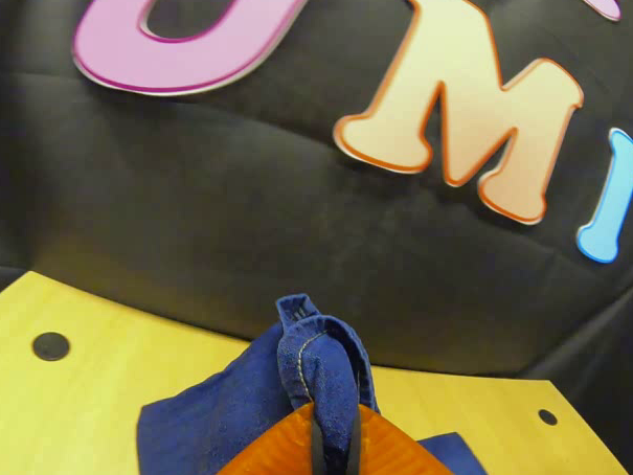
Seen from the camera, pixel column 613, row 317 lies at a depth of 17 in.
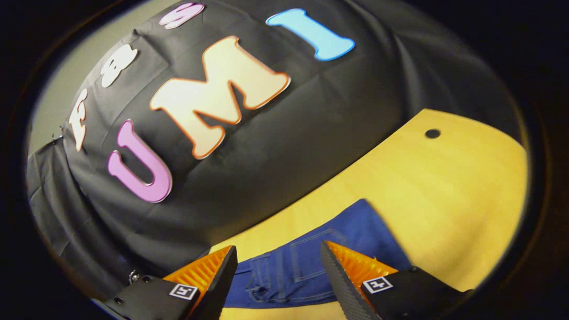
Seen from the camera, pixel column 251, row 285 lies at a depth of 12 in.
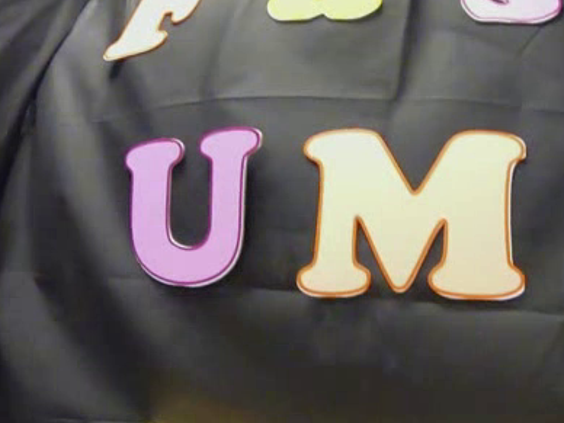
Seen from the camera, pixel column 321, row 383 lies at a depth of 29 in.
